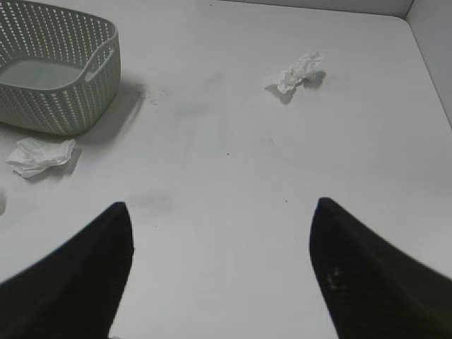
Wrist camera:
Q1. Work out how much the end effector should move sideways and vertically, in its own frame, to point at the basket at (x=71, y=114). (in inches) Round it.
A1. 7 in left and 2 in down

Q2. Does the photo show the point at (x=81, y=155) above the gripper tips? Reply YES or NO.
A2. YES

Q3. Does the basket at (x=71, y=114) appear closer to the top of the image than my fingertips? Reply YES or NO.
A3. YES

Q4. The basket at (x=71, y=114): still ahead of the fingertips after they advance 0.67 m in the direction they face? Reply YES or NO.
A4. NO

